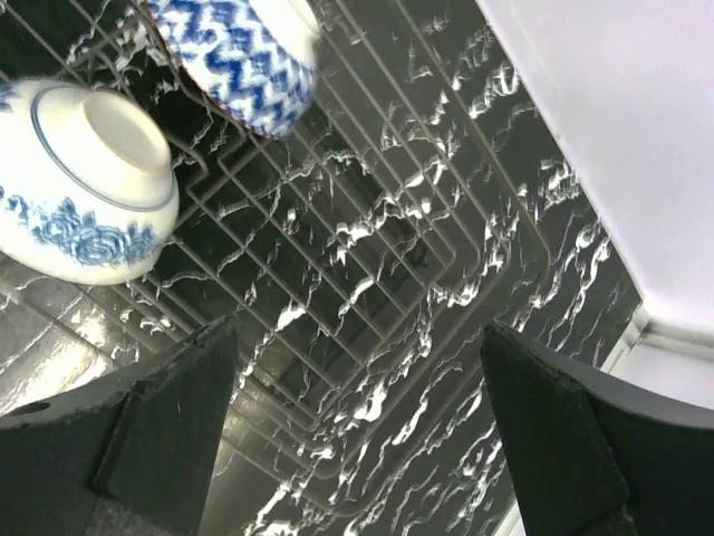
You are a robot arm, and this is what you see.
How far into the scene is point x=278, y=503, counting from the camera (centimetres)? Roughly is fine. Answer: 39 cm
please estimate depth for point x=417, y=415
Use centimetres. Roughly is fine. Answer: 45 cm
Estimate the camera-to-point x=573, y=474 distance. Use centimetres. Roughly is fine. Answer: 8 cm
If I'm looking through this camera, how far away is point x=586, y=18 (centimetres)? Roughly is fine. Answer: 37 cm
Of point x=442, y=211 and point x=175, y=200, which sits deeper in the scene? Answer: point x=442, y=211
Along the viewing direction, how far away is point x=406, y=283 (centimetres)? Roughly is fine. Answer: 42 cm
